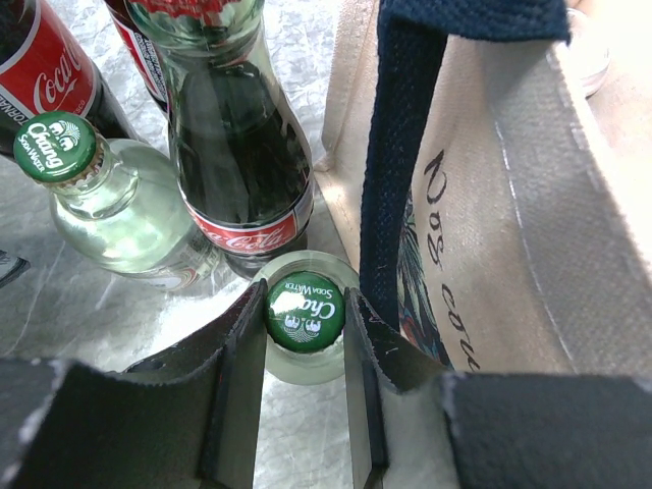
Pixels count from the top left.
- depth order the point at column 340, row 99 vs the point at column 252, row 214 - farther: point at column 340, row 99
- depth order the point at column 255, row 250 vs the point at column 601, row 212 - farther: point at column 255, row 250
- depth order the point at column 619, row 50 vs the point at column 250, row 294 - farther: point at column 619, row 50
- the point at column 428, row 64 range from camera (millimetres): 73
